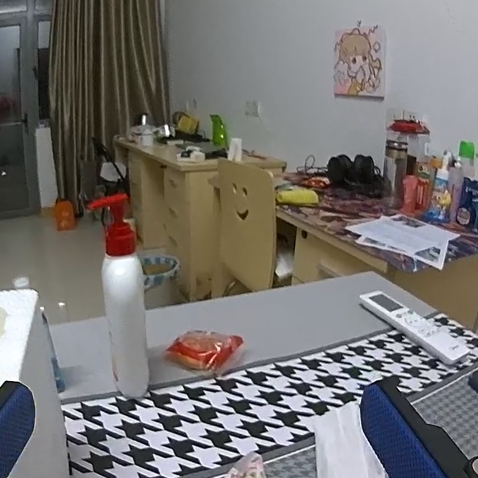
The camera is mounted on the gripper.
Suppose the white tissue @ (342, 454) and the white remote @ (416, 326) were shifted, keeping their distances from the camera, so it looked straight through both. Which would be at the back, the white tissue @ (342, 454) or the white remote @ (416, 326)?
A. the white tissue
B. the white remote
B
If every pixel's x is replaced by image width minus x, does the white tissue @ (342, 454) then sit to the right or left of the white remote @ (416, 326)?
A. right
B. left
A
A person stands in front of the camera, facing it. Which of their hands, right or left, is farther from the white remote @ (416, 326)?
A. right
B. left
A
Towing the red snack packet @ (205, 351) and the white tissue @ (342, 454) away from the lens together, is the white tissue @ (342, 454) the trailing one?
A. yes
B. no
A
Sweeping the gripper from the image's right edge toward its left edge, which object does it meet first, the red snack packet @ (205, 351) or the white tissue @ (342, 454)?
A. the red snack packet
B. the white tissue
B
